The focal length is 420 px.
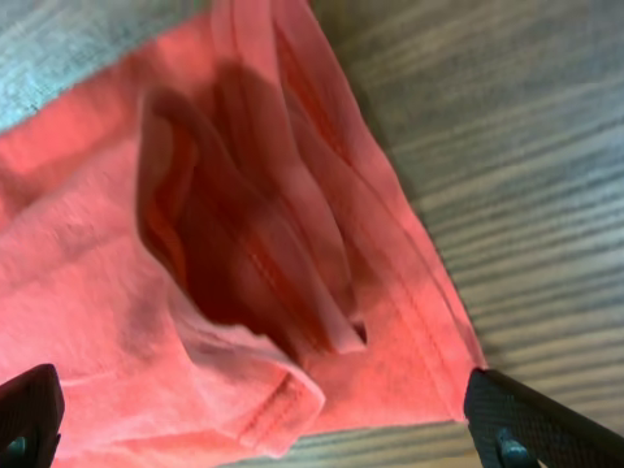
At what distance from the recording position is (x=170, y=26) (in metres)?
0.108

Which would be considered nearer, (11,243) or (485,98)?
(485,98)

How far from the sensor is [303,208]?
12.4 centimetres

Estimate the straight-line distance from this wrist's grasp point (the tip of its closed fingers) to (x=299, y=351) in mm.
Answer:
51

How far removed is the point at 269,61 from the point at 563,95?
0.232 feet

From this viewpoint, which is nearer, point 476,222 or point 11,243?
point 476,222

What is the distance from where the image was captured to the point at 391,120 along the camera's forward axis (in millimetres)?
112

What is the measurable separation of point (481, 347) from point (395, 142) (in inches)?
2.91

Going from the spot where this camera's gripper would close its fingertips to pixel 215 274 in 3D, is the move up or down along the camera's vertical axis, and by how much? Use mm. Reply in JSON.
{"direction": "up", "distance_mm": 21}

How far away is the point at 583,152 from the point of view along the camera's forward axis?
0.359ft

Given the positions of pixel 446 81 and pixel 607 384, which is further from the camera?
pixel 607 384

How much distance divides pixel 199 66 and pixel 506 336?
12.2 cm

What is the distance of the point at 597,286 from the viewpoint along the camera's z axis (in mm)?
125

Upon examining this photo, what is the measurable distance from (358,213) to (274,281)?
0.034m

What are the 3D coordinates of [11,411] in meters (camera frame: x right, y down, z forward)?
(-0.054, 0.032, 0.071)

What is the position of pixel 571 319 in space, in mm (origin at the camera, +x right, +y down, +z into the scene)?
(76, 25, 131)

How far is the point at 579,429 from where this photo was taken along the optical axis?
2.73 inches

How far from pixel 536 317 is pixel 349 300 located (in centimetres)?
5.6

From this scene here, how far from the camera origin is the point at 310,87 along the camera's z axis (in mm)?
110

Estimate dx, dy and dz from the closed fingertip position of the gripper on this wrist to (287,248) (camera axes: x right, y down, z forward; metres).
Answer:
(0.001, -0.030, 0.035)

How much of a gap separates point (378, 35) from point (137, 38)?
64 millimetres

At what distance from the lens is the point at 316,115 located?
11.3 centimetres

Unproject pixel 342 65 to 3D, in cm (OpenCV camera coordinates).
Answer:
(0.7, -4.3, 10.7)

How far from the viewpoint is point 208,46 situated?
10.9 centimetres

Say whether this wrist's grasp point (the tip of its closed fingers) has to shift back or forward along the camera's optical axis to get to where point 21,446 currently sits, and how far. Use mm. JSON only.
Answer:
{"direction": "back", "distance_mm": 19}
